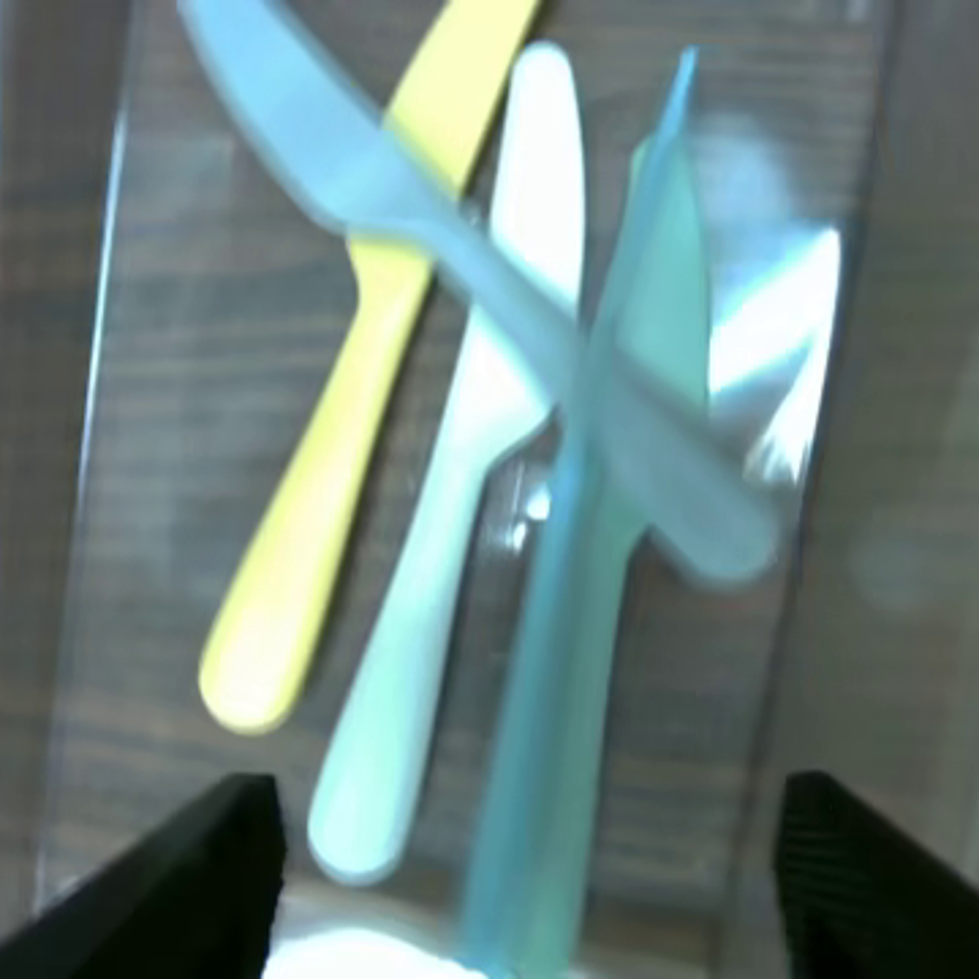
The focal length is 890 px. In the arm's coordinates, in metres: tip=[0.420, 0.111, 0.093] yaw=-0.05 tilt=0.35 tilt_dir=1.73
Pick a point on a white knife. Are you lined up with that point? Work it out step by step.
White knife: at (499, 406)
Going straight down, the gripper lands at: (553, 608)
Offset right in the picture ≈ -0.011 m
Offset up in the picture ≈ 0.043 m
Picture right, in the arm's axes = (cos(yaw), sin(yaw)) = (cos(-0.05), sin(-0.05)) = (0.999, -0.050)
Picture up, in the arm's axes = (-sin(yaw), cos(yaw)) = (0.050, 0.999)
Move = offset right × picture right + offset up × picture up = -0.011 × (0.999, -0.050) + 0.043 × (0.050, 0.999) = (-0.009, 0.044) m
Target = tip + move = (0.420, 0.111) + (-0.009, 0.044) = (0.411, 0.155) m
Distance to move = √((-0.009)² + 0.044²) = 0.045 m
Lined up (within 0.02 m)? 0.045 ≥ 0.02, so no
